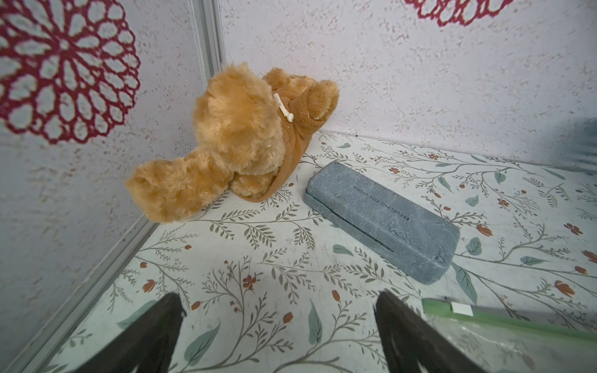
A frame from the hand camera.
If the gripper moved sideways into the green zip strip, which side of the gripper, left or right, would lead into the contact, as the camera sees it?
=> Right.
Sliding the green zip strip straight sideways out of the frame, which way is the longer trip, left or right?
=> Left.
